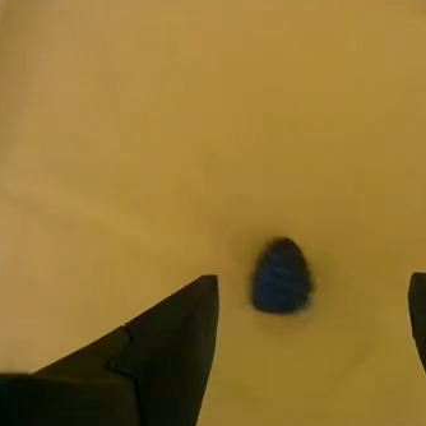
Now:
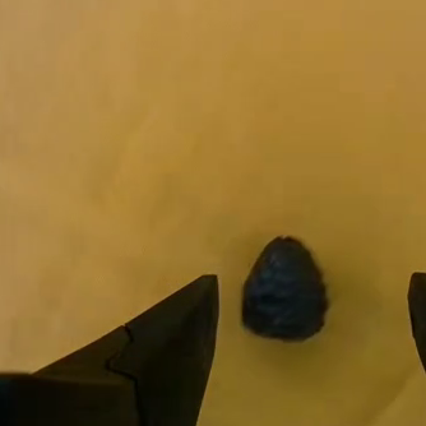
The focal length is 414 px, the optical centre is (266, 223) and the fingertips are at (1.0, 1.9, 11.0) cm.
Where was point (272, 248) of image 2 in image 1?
[270, 245]
